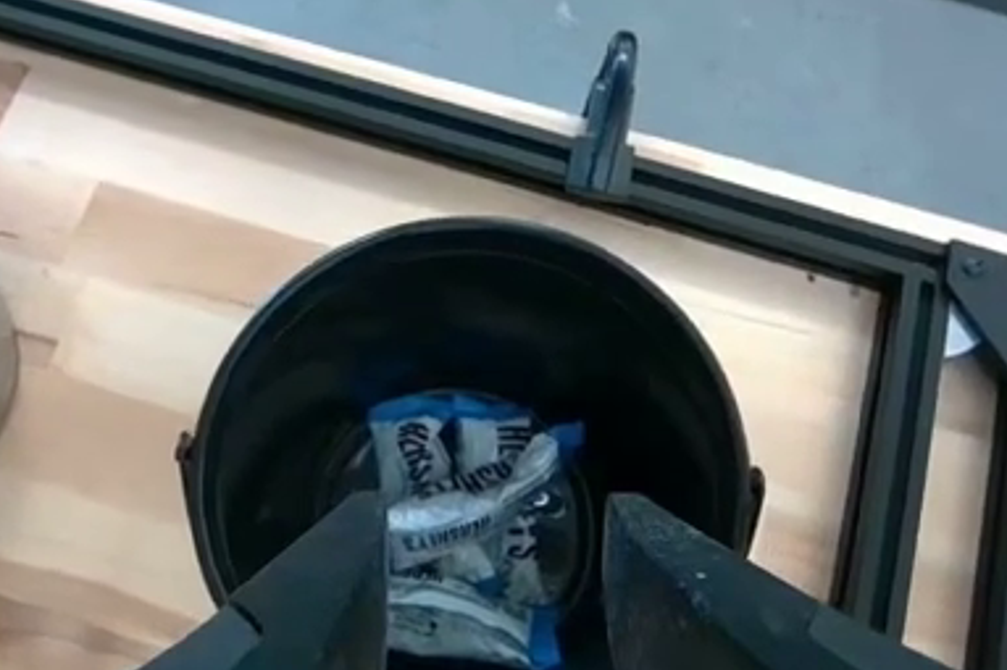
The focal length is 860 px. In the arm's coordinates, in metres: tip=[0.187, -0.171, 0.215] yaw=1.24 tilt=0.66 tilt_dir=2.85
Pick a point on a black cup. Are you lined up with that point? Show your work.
Black cup: pixel (479, 303)
Where the gripper would land if lowered vertically: (481, 614)
Error right in the picture ≈ 0.000 m
Error up in the picture ≈ 0.097 m
Picture right, in the arm's axes = (cos(yaw), sin(yaw)) = (cos(1.24), sin(1.24)) = (0.325, 0.946)
Picture up, in the arm's axes = (-sin(yaw), cos(yaw)) = (-0.946, 0.325)
Move = error right * picture right + error up * picture up = 0.000 * (0.325, 0.946) + 0.097 * (-0.946, 0.325) = (-0.092, 0.032) m
Goal = tip + move = (0.187, -0.171) + (-0.092, 0.032) = (0.095, -0.139) m
Length of the move = sqrt((-0.092)^2 + 0.032^2) = 0.097 m
Lined up (within 0.02 m)? 0.097 >= 0.02, so no
